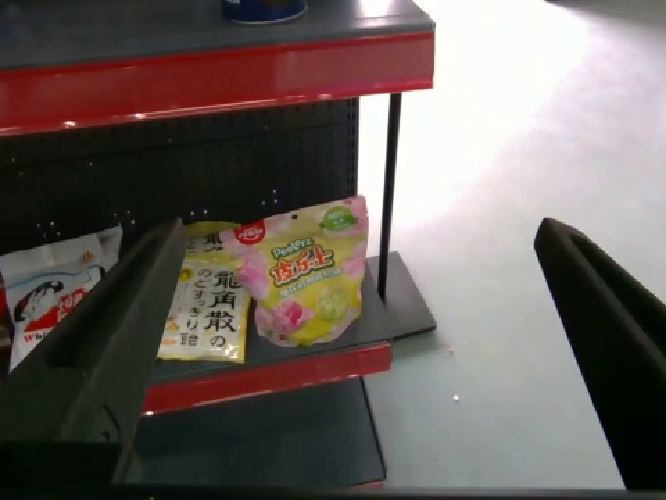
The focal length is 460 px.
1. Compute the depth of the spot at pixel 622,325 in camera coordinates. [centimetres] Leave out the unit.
9.0
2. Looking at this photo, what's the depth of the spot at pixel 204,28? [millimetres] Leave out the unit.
329
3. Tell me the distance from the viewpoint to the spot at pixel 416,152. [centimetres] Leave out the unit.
175.7
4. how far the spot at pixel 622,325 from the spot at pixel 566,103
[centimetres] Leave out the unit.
221.7
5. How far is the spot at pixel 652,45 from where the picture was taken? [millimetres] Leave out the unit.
2387
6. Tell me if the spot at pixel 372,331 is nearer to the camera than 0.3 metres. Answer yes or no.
No
